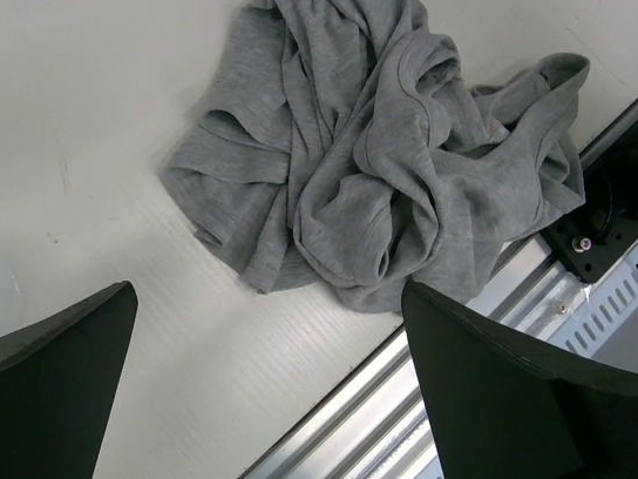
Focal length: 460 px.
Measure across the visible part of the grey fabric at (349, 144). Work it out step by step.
Physical size ≈ 26.5 cm
Edges: (212, 88), (545, 225)
Size in the image = √((545 - 212)² + (225 - 88)²) = 360 px
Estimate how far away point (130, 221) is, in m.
0.309
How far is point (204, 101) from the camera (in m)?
0.313
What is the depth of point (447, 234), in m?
0.296
